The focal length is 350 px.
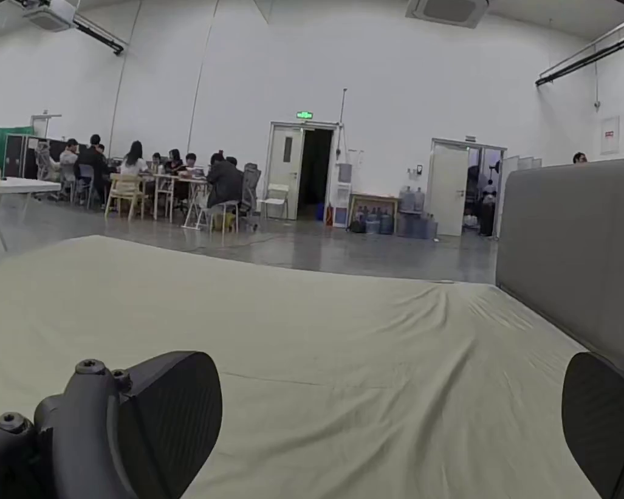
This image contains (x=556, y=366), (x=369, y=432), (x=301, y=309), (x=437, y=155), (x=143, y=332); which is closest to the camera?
(x=369, y=432)

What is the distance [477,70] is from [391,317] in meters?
7.492

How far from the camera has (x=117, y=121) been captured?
25.031 ft

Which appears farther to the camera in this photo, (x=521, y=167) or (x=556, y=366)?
(x=521, y=167)

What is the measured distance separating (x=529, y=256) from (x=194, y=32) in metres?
8.692

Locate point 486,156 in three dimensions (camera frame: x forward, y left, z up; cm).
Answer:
(687.9, -392.5, 205.7)

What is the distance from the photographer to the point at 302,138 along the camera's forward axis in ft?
23.596

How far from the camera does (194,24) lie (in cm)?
696.8

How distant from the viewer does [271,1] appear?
21.422 feet

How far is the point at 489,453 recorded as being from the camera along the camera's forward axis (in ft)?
1.374

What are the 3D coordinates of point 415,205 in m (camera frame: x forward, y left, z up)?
(6.644, -2.070, 0.860)

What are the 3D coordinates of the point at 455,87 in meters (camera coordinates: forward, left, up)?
(6.438, -3.035, 3.496)

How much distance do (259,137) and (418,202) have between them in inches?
144.48

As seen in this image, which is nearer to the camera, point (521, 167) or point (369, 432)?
point (369, 432)

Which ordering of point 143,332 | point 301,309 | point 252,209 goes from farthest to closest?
point 252,209 → point 301,309 → point 143,332

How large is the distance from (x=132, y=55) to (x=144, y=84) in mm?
1032

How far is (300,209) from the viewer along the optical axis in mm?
7744

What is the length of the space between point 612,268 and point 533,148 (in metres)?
7.531

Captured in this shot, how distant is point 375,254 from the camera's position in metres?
4.682

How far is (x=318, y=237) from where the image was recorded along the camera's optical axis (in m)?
5.719

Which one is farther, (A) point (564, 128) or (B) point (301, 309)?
(A) point (564, 128)

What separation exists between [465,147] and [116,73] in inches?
350.11

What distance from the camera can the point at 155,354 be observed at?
68.3 cm
